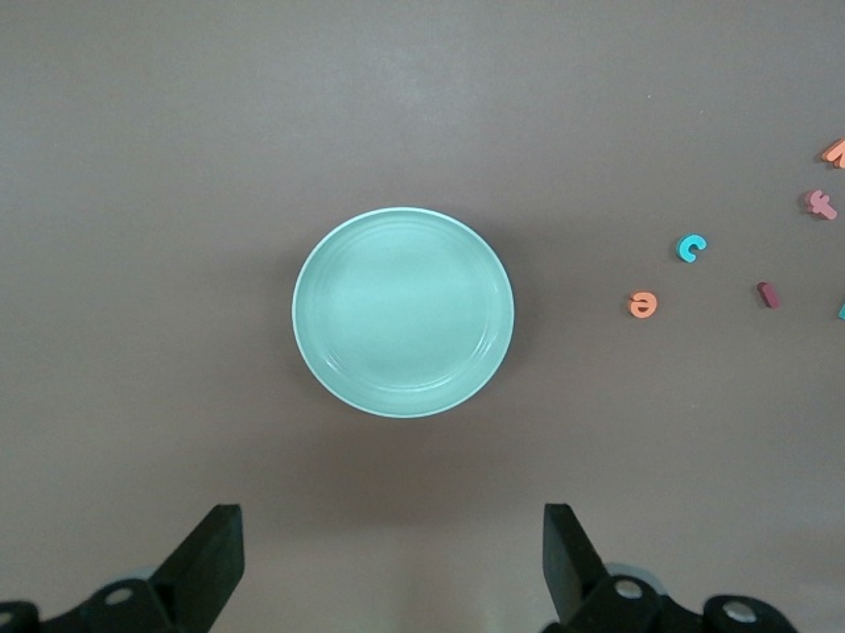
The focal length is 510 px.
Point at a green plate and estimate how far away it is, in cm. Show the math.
Position in the image: (403, 297)
Opposite edges: (292, 312), (512, 312)
Span in pixels = 512 - 292 = 220 px
Real span ~ 19.6 cm
Depth = focal length * real span / span in pixels = 510 * 19.6 / 220 = 45.4 cm
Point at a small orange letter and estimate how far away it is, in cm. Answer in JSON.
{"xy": [643, 302], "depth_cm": 48.2}
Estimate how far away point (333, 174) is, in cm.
44.2
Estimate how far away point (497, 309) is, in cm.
46.7
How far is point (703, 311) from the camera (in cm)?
49.3
